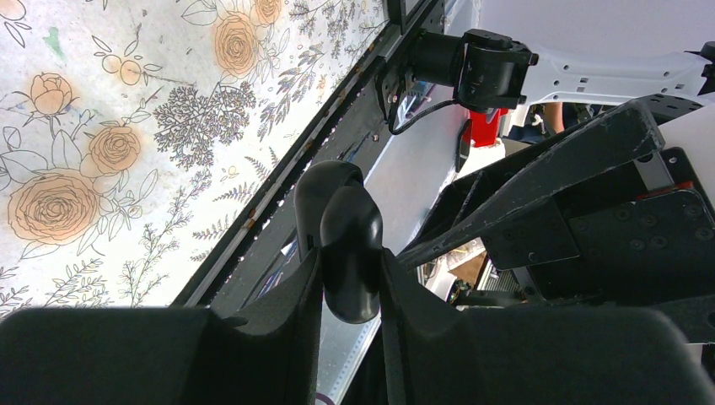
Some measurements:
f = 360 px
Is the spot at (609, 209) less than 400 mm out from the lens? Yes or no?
yes
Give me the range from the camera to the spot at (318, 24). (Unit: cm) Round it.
32 cm
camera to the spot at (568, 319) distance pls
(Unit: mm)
34 mm
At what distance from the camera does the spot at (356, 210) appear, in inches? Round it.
5 in
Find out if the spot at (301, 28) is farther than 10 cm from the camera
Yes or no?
yes
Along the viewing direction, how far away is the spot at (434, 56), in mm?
464 mm
